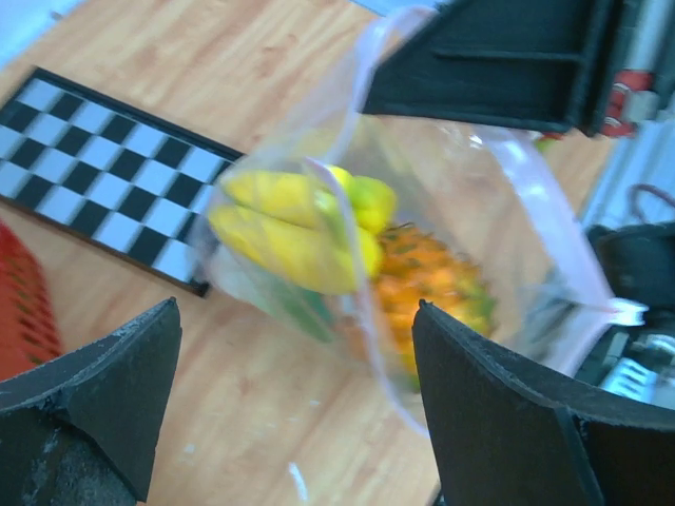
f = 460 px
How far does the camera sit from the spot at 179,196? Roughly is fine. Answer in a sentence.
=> From the viewpoint of this photo, the spot at 179,196 is 47 cm away.
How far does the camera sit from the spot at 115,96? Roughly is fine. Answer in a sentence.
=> From the viewpoint of this photo, the spot at 115,96 is 55 cm away.
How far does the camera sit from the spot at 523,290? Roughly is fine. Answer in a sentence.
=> From the viewpoint of this photo, the spot at 523,290 is 51 cm away.
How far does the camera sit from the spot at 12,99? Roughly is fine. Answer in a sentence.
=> From the viewpoint of this photo, the spot at 12,99 is 50 cm away.
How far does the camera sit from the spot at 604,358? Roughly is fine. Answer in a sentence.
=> From the viewpoint of this photo, the spot at 604,358 is 48 cm away.
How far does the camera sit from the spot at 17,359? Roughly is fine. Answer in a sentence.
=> From the viewpoint of this photo, the spot at 17,359 is 31 cm away.
